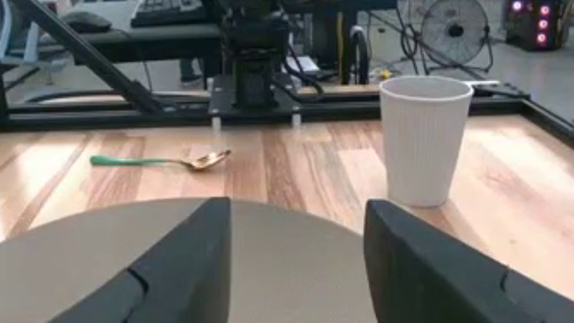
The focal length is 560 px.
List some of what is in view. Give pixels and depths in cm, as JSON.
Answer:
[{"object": "spoon", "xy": [159, 161], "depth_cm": 64.1}]

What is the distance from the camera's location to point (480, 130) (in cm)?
72.5

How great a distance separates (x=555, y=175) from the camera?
0.593 m

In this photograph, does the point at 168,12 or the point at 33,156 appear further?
the point at 168,12

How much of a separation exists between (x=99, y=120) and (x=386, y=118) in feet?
1.365

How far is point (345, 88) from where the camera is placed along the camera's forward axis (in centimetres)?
87.1

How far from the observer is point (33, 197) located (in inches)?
21.93

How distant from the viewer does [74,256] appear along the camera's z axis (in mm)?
456

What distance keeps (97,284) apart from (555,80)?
4227 millimetres

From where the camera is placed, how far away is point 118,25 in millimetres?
1097

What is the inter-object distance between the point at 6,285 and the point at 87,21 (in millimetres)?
779

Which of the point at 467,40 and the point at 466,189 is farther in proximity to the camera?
the point at 467,40

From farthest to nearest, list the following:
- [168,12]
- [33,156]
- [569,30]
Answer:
[569,30], [168,12], [33,156]

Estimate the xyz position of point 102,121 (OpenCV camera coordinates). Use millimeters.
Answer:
(-252, -54, 748)

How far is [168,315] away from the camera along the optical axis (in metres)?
0.063

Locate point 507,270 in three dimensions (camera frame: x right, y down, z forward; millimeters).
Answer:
(30, 15, 80)

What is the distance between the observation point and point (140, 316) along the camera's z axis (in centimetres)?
6.3

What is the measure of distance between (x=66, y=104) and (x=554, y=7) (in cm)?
464.8
